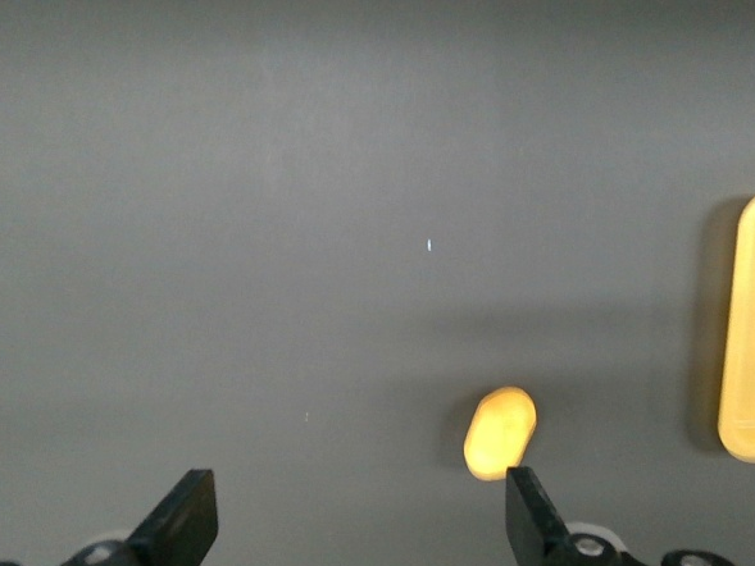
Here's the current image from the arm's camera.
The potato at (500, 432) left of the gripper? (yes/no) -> no
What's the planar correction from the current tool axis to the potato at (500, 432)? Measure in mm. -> right by 109, down by 74
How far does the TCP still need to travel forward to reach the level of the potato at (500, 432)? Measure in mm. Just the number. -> 290
